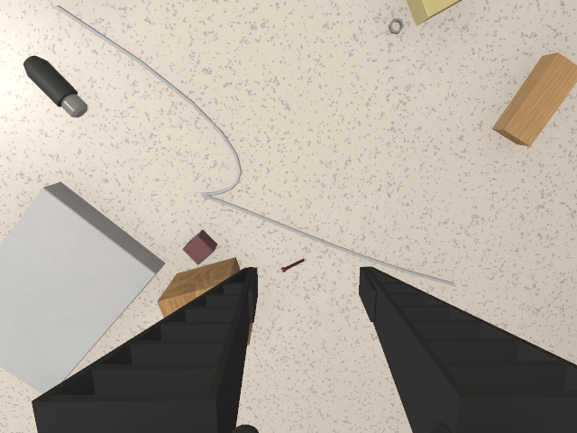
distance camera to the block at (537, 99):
0.285 meters
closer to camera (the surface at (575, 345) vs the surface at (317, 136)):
the surface at (317, 136)
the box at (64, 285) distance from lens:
0.318 meters
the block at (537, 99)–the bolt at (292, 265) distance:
0.230 meters
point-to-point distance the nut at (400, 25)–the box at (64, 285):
0.338 meters
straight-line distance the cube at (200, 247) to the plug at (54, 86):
0.162 meters
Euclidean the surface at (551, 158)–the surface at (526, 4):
0.120 meters
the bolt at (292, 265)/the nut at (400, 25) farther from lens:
the bolt
